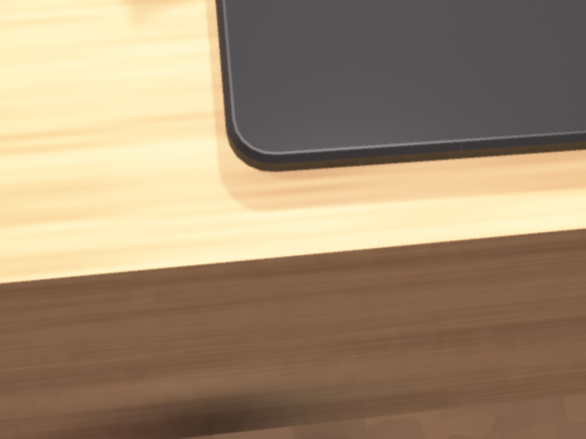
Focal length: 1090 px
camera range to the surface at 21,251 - 22.4 centimeters.
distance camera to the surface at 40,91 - 23.5 centimeters.
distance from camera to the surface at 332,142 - 22.5 centimeters.
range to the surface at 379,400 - 45.2 centimeters.
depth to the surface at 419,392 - 44.4 centimeters.
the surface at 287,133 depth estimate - 22.5 centimeters.
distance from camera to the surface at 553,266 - 26.1 centimeters.
